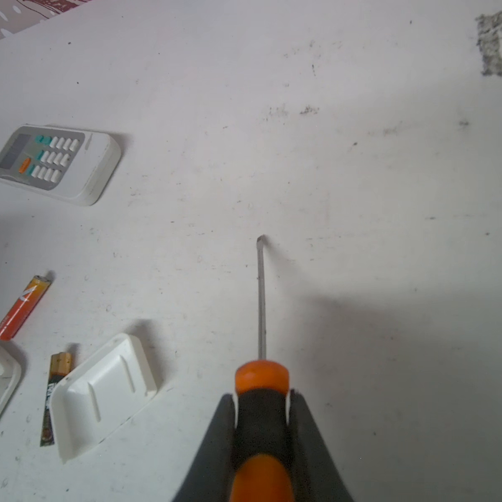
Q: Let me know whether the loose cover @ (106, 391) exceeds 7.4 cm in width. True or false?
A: false
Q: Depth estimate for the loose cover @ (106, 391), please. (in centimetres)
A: 15.2 cm
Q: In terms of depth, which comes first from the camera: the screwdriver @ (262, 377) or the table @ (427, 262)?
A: the screwdriver
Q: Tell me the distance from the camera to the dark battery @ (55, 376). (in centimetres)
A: 15.7 cm
